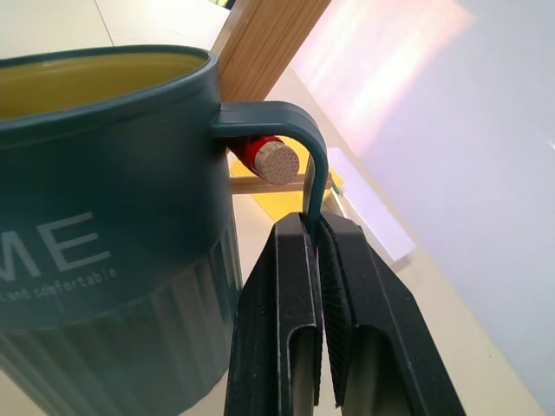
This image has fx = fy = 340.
**Question:** What's the distance from my viewpoint to the handle at column 293, row 120?
(1) 79 mm (2) 50 mm
**Answer:** (1) 79 mm

**Question:** What's the camera's distance to the spot at pixel column 172, row 139?
(1) 72 mm (2) 146 mm (3) 300 mm
**Answer:** (1) 72 mm

**Question:** In the actual world, the handle at column 293, row 120 is how far from the red-banded peg at column 270, row 159?
**Answer:** 12 mm

**Question:** Okay, the red-banded peg at column 270, row 159 versus the spot at pixel column 400, row 307: which one's closer to the camera?
(1) the red-banded peg at column 270, row 159 (2) the spot at pixel column 400, row 307
**Answer:** (2) the spot at pixel column 400, row 307

**Question:** Please report the distance between the lens and the spot at pixel column 376, row 289.
(1) 18 mm (2) 65 mm (3) 123 mm (4) 34 mm
**Answer:** (2) 65 mm

